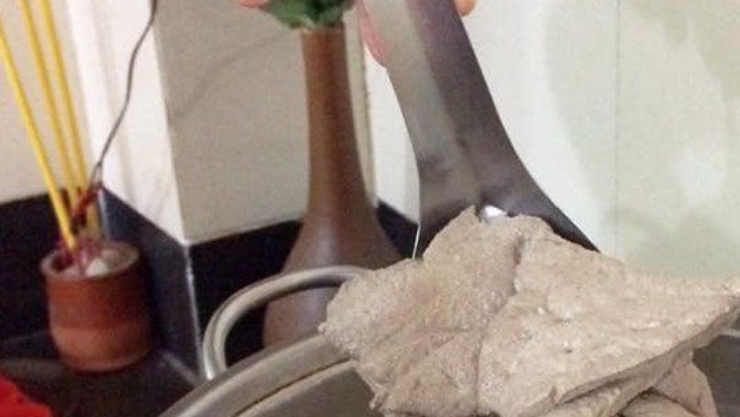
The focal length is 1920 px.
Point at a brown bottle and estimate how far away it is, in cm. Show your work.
Pixel: (328, 190)
Edges: (314, 330), (341, 22)
Size in pixels = sqrt((341 - 314)^2 + (330 - 22)^2) = 309 px
True size: about 14.6 cm
Depth = focal length * true size / size in pixels = 1920 * 14.6 / 309 = 90.7 cm
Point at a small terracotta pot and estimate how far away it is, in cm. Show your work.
Pixel: (99, 313)
Edges: (107, 242), (107, 370)
Size in pixels = 370 - 242 = 128 px
True size: about 6.8 cm
Depth = focal length * true size / size in pixels = 1920 * 6.8 / 128 = 102.0 cm
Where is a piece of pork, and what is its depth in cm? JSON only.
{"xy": [590, 328], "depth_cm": 58.2}
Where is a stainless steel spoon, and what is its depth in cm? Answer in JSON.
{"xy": [436, 66], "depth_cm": 65.6}
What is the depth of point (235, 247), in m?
0.984
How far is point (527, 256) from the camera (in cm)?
61.7
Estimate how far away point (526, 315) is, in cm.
59.8
